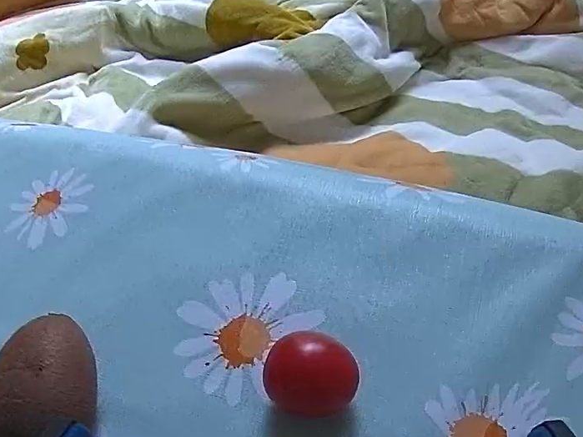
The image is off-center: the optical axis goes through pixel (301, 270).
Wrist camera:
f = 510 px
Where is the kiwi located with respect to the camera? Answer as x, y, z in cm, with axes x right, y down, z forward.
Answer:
(-9.6, 3.4, 16.8)
